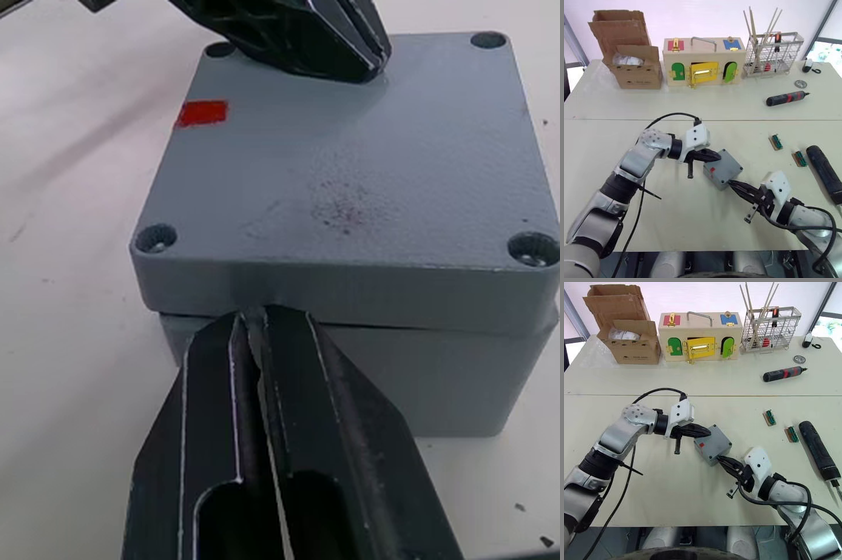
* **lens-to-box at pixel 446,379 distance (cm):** 11.3
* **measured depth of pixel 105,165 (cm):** 21.1
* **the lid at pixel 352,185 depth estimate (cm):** 10.6
